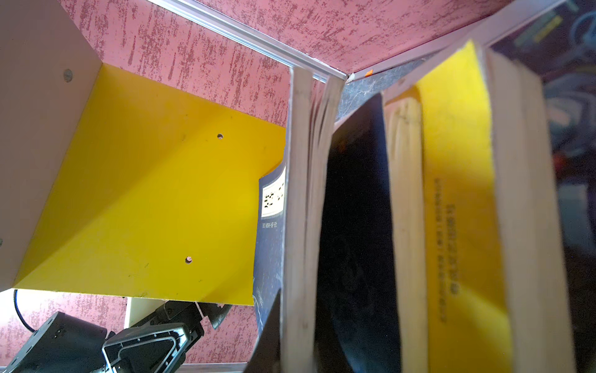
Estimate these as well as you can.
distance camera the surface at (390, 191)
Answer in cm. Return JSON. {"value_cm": 8.0}
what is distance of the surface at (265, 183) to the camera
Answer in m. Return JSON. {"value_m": 0.230}
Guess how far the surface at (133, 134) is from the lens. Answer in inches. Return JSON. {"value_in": 8.6}
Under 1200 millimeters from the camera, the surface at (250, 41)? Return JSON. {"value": true}
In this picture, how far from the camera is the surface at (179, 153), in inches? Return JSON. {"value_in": 9.1}
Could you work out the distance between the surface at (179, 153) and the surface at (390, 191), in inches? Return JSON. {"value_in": 8.9}
